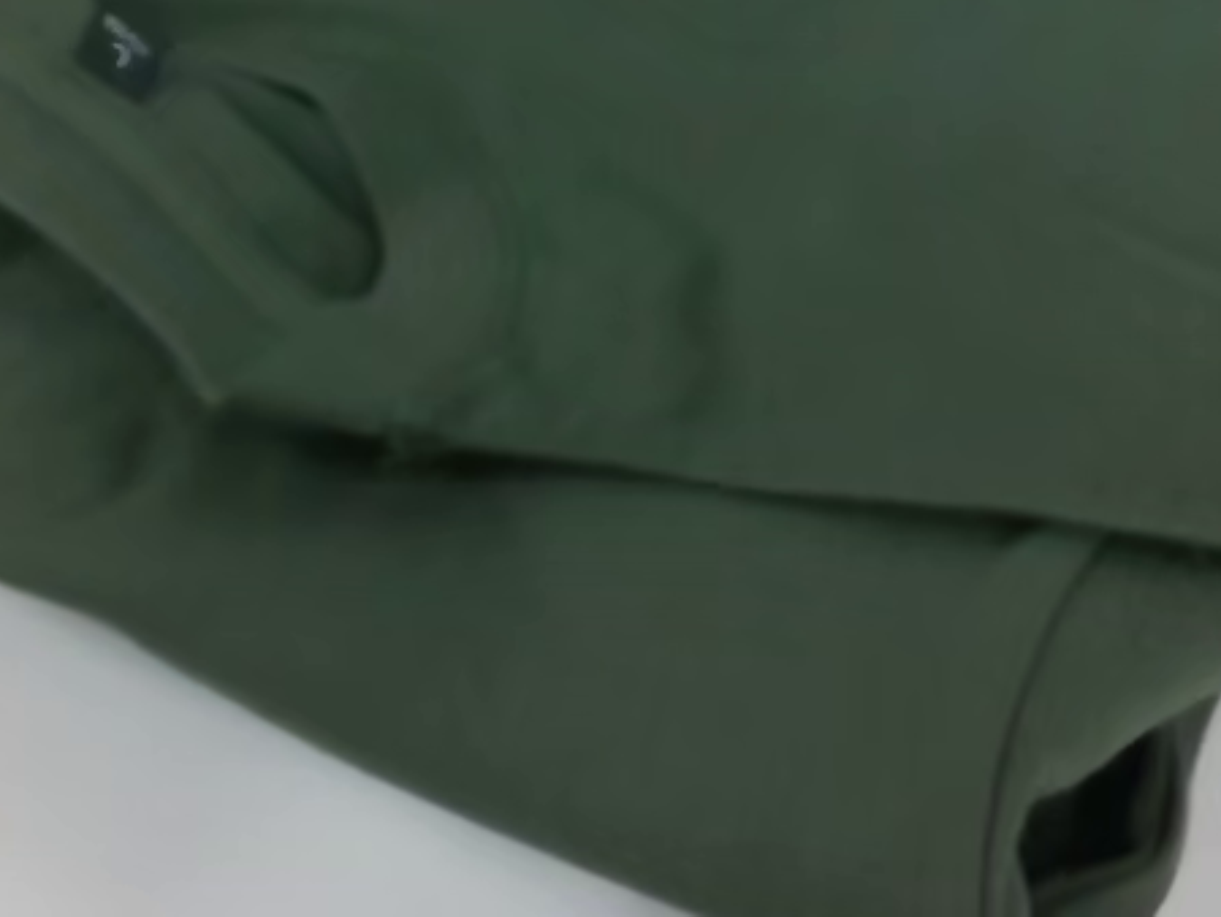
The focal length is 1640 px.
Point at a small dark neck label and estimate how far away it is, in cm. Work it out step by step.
Position in the image: (120, 55)
Edges: (87, 33), (161, 79)
Size in the image = √((161 - 87)² + (79 - 33)²) = 87 px
Real size ≈ 1.7 cm
Depth = focal length · real size / size in the image = 1640 · 1.7 / 87 = 32.0 cm
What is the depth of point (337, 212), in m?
0.302
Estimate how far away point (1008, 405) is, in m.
0.271
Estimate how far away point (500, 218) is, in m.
0.301
